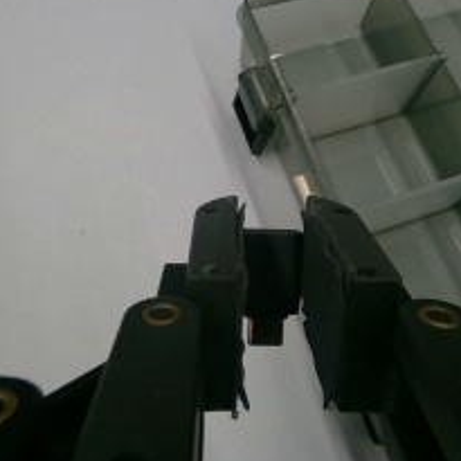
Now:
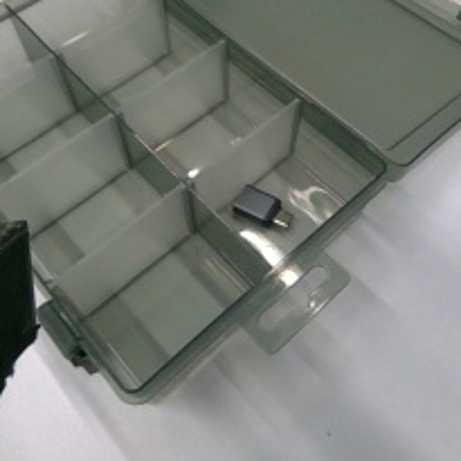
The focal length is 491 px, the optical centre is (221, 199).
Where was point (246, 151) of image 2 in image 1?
out of view
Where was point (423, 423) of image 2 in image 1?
out of view
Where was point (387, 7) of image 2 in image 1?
out of view
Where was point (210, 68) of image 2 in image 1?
out of view
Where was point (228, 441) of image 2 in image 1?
out of view
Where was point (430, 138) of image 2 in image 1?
out of view
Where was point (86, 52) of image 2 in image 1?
out of view
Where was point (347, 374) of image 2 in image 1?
out of view
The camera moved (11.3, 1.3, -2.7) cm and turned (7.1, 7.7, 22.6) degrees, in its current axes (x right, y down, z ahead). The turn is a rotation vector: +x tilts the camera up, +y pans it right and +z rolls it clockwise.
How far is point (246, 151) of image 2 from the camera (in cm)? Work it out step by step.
In image 1: out of view, so can't triangulate
Depth by eye ≈ 20.8 cm
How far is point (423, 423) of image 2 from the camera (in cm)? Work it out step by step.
In image 1: out of view, so can't triangulate
Depth by eye ≈ 18.4 cm
